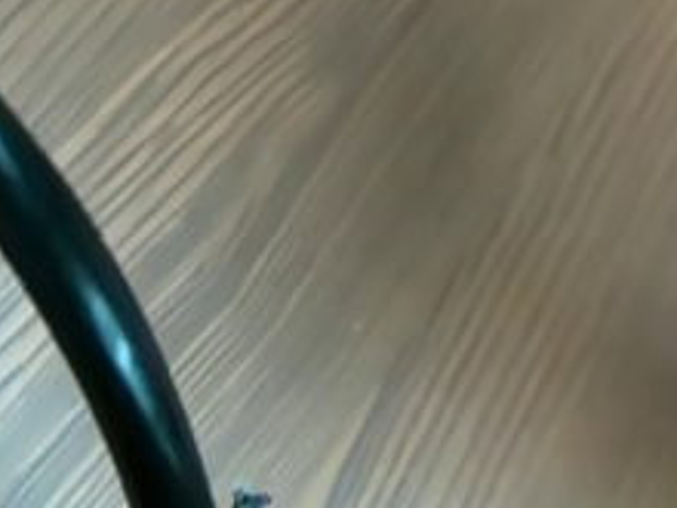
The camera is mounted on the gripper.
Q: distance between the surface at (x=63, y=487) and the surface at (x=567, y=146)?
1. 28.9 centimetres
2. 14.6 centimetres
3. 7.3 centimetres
1.
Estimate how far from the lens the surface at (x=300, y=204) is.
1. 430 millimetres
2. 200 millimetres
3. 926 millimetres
1.
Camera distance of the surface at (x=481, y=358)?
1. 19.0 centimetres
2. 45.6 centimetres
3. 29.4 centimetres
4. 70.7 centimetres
2.
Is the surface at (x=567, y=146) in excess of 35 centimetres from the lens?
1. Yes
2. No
1.
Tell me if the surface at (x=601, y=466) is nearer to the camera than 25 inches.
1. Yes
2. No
1.
